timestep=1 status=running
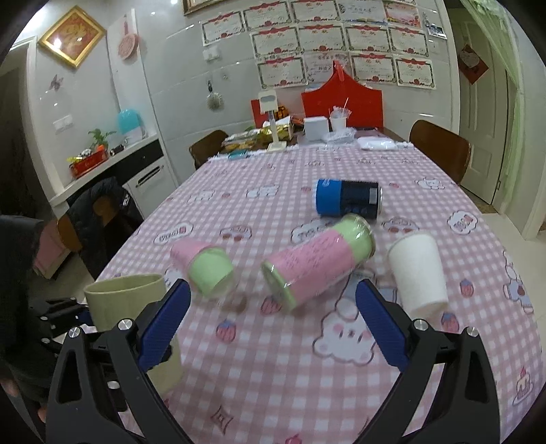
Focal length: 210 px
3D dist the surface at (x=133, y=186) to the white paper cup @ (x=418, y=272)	147.7 centimetres
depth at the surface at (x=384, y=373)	15.1 centimetres
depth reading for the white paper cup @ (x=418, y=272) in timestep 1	18.4 centimetres
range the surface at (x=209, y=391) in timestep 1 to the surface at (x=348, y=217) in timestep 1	27.3 centimetres
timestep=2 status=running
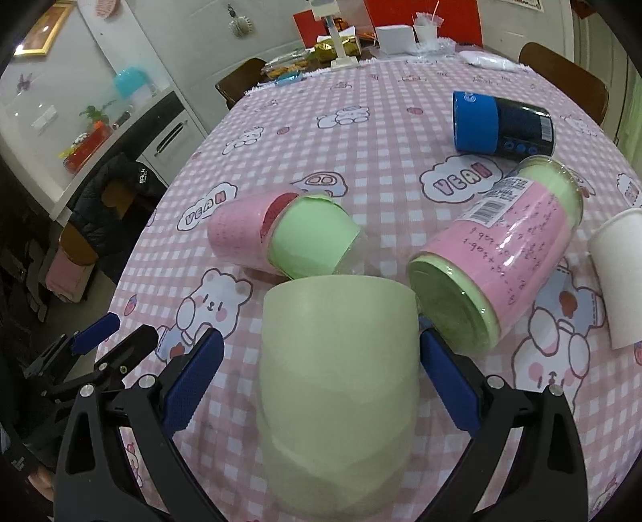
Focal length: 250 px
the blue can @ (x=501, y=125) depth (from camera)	15.8 centimetres
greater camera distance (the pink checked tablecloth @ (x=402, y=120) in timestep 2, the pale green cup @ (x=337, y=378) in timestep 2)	the pink checked tablecloth
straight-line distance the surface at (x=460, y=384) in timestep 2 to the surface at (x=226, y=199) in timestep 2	30.4 centimetres
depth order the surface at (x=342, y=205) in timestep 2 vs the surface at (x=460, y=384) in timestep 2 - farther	the surface at (x=342, y=205) in timestep 2
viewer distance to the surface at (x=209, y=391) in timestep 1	16.5 centimetres
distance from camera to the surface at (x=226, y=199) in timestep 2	29.2 centimetres
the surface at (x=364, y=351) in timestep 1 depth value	17.9 centimetres
